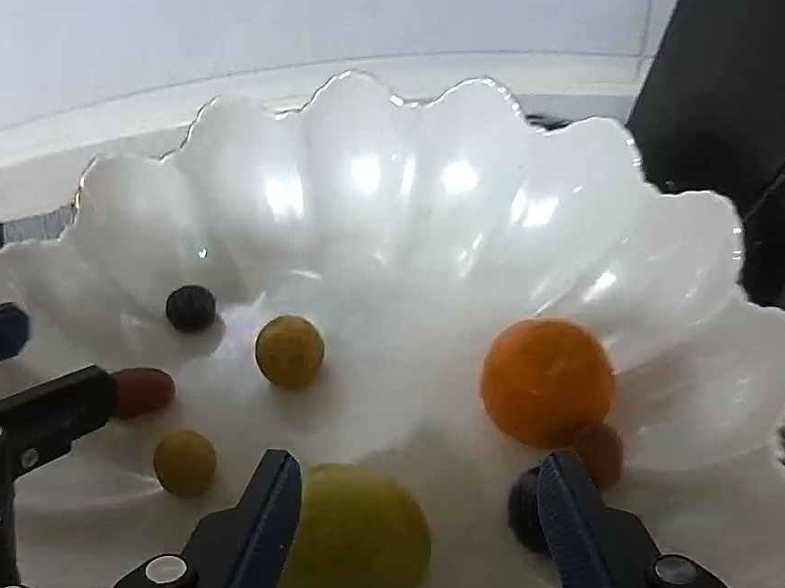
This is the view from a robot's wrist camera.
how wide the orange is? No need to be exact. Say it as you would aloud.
two inches

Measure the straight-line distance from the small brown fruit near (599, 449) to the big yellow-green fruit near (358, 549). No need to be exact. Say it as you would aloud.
three inches

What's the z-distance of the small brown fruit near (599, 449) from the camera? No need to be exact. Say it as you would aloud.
six inches

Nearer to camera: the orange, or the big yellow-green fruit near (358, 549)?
the big yellow-green fruit

